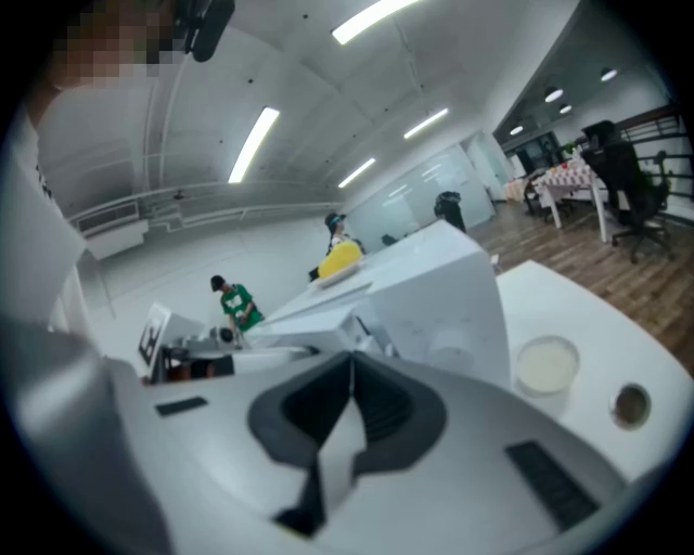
Of the surface at (293, 217) and the microwave at (435, 293), the one sitting further away is the surface at (293, 217).
Comparing the surface at (266, 154) with the surface at (297, 236), the nearer to the camera is the surface at (266, 154).
The surface at (410, 219) appears at a camera distance of 4.41m.
The Euclidean distance from the surface at (410, 219) to the surface at (266, 154) measures 3.97m.
The scene depth at the surface at (483, 211) is 3.59m.
